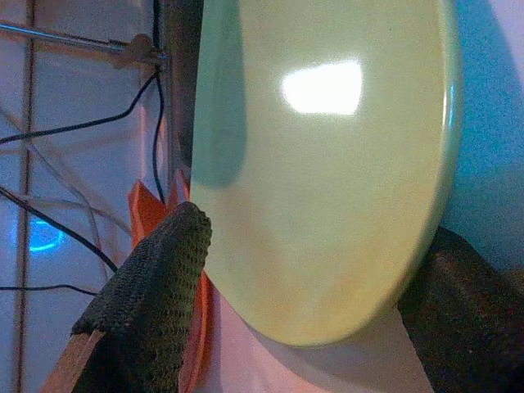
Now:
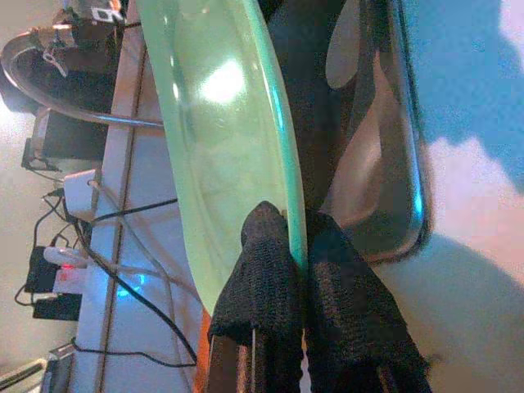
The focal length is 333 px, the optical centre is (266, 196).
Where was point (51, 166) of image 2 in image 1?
out of view
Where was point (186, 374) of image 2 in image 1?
hidden
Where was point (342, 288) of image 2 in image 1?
on the gripper
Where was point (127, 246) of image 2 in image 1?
[37, 174]
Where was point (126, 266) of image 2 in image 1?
[39, 197]
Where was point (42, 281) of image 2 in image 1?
out of view
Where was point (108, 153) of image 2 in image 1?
[1, 68]
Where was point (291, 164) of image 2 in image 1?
moved
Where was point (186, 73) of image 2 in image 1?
out of view
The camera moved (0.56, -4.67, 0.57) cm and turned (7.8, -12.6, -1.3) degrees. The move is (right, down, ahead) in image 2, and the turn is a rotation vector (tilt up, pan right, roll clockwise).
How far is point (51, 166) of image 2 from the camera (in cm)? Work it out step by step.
Same point in image 1: out of view, so can't triangulate
Depth ≈ 70.2 cm
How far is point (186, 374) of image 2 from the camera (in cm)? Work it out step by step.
Same point in image 1: hidden, so can't triangulate
Depth ≈ 50.4 cm
